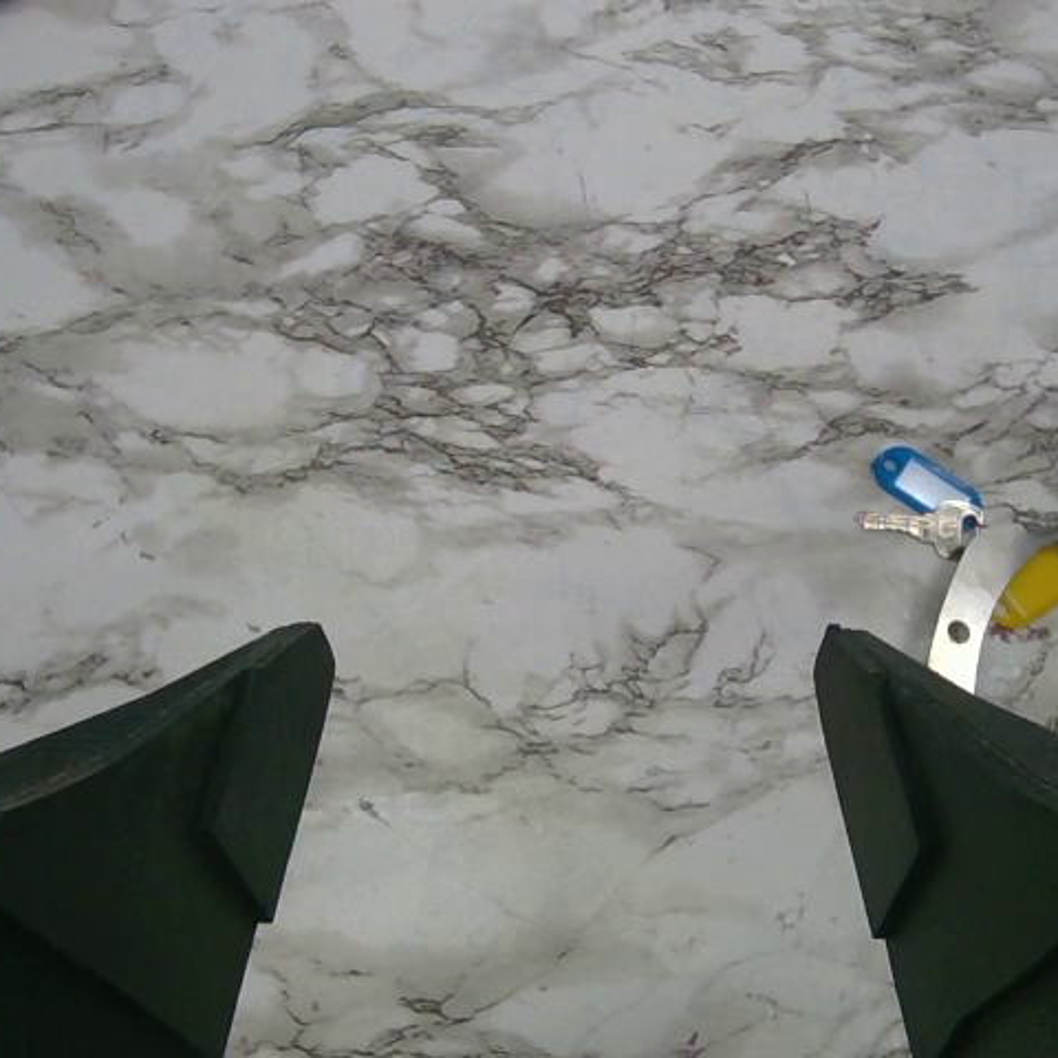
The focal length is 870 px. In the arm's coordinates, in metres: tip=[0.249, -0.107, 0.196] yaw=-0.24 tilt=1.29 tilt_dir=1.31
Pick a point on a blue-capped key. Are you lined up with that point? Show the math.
Blue-capped key: at (904, 472)
Going straight down, the gripper lands at: (564, 793)
Error right in the picture ≈ 0.143 m
Error up in the picture ≈ 0.133 m
Picture right, in the arm's axes = (cos(yaw), sin(yaw)) = (cos(-0.24), sin(-0.24)) = (0.971, -0.238)
Picture up, in the arm's axes = (-sin(yaw), cos(yaw)) = (0.238, 0.971)
Move = error right × picture right + error up × picture up = 0.143 × (0.971, -0.238) + 0.133 × (0.238, 0.971) = (0.171, 0.095) m
Target = tip + move = (0.249, -0.107) + (0.171, 0.095) = (0.420, -0.012) m
Length of the move = √(0.171² + 0.095²) = 0.196 m
Lined up (within 0.02 m)? 0.196 ≥ 0.02, so no
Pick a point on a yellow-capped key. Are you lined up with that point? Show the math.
Yellow-capped key: at (1052, 578)
Going straight down, the gripper lands at: (564, 793)
Error right in the picture ≈ 0.199 m
Error up in the picture ≈ 0.086 m
Picture right, in the arm's axes = (cos(yaw), sin(yaw)) = (cos(-0.24), sin(-0.24)) = (0.971, -0.238)
Picture up, in the arm's axes = (-sin(yaw), cos(yaw)) = (0.238, 0.971)
Move = error right × picture right + error up × picture up = 0.199 × (0.971, -0.238) + 0.086 × (0.238, 0.971) = (0.214, 0.036) m
Target = tip + move = (0.249, -0.107) + (0.214, 0.036) = (0.463, -0.071) m
Length of the move = √(0.214² + 0.036²) = 0.217 m
Lined up (within 0.02 m)? 0.217 ≥ 0.02, so no
